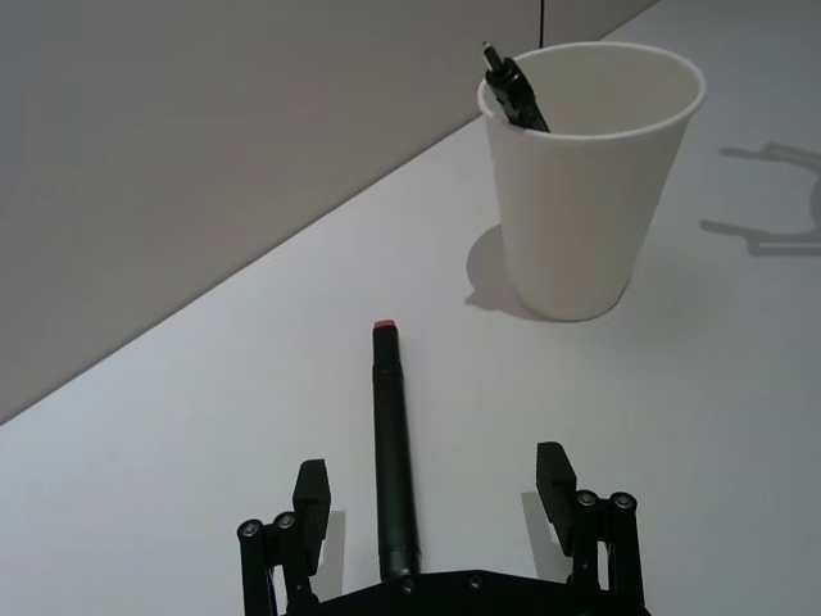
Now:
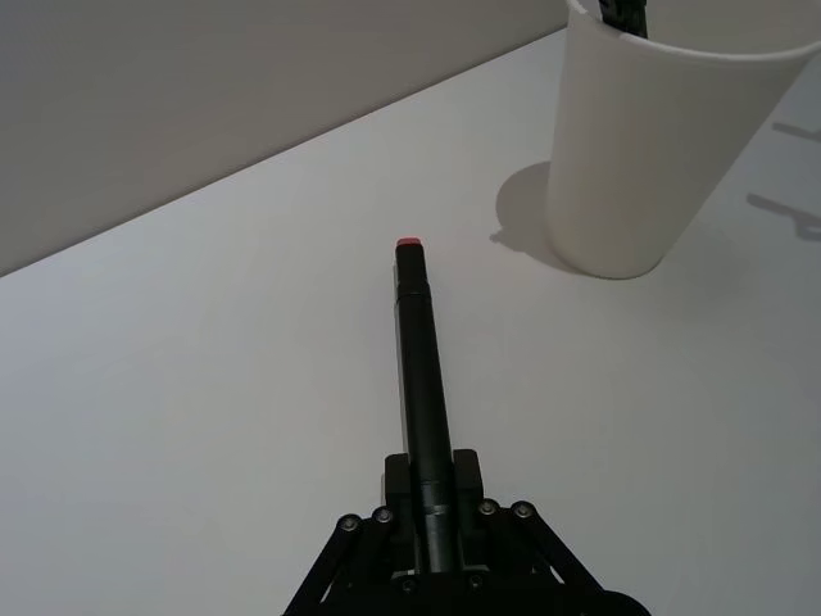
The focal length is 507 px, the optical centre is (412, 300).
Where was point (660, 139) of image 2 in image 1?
[577, 207]
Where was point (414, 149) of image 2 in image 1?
[391, 226]
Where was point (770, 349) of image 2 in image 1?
[731, 367]
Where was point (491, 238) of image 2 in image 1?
[465, 301]
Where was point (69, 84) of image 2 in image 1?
[86, 230]
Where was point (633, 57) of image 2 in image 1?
[535, 149]
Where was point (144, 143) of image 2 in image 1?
[153, 264]
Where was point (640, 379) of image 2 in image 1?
[611, 413]
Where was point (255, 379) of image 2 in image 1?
[268, 460]
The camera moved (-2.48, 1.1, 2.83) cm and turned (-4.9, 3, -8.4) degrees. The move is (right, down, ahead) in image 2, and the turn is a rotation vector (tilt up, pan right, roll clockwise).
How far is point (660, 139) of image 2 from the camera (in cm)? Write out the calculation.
Match in image 1: (577, 207)
Lens distortion: small
With the camera's turn undone = (577, 207) rotated by (4.9, -3, 8.4) degrees = (566, 187)
Disparity in x = 566 - 660 = -94 px
Pixels from centre = 566 - 412 = 154 px
Depth = (focal length * move right - pixels from centre * move ahead) / disparity = (507 * (-2.48) - 154 * 2.83) / (-94) = (-1257.36 - 435.82) / (-94) = -1693.18 / (-94) = 18.0 cm
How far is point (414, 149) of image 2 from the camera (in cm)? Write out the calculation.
Match in image 1: (391, 226)
Lens distortion: small
With the camera's turn undone = (391, 226) rotated by (4.9, -3, 8.4) degrees = (378, 177)
Disparity in x = 378 - 414 = -36 px
Pixels from centre = 378 - 412 = -34 px
Depth = (focal length * move right - pixels from centre * move ahead) / disparity = (507 * (-2.48) - (-34) * 2.83) / (-36) = (-1257.36 - (-96.22)) / (-36) = -1161.14 / (-36) = 32.3 cm
